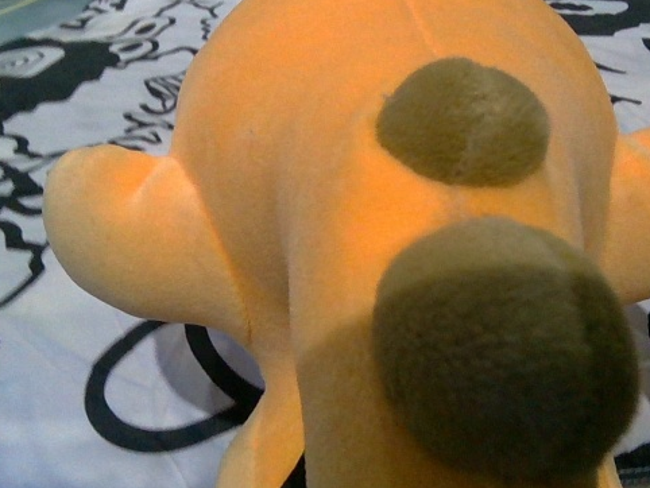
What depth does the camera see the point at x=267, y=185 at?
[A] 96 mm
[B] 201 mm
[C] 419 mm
[A]
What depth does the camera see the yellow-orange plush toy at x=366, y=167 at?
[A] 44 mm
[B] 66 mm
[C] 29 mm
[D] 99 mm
[B]
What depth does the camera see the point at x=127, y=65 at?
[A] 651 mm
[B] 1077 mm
[A]
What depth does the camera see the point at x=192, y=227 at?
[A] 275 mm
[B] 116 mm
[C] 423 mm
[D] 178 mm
[B]
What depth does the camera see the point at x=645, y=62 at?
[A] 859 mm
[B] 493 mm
[B]
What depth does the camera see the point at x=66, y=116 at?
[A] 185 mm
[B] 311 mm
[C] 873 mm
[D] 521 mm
[D]
